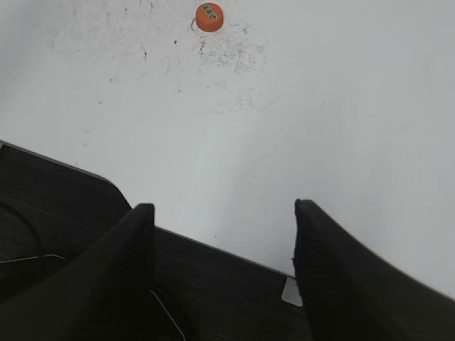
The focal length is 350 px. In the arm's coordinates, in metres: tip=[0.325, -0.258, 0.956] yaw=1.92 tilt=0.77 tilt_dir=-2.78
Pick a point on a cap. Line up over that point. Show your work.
Cap: pixel (209, 15)
Where the gripper would land: (224, 277)
Offset right in the image ~ -0.014 m
Offset up in the image ~ 0.247 m
Image right, in the arm's axes = (cos(yaw), sin(yaw)) = (cos(1.92), sin(1.92)) = (-0.342, 0.940)
Image up, in the arm's axes = (-sin(yaw), cos(yaw)) = (-0.940, -0.342)
Move = offset right * image right + offset up * image up = -0.014 * (-0.342, 0.940) + 0.247 * (-0.940, -0.342) = (-0.227, -0.098) m
New position = tip + move = (0.325, -0.258) + (-0.227, -0.098) = (0.098, -0.356) m
Length of the move = sqrt((-0.227)**2 + (-0.098)**2) = 0.247 m
Lined up before moving (within 0.02 m)? 0.247 >= 0.02, so no
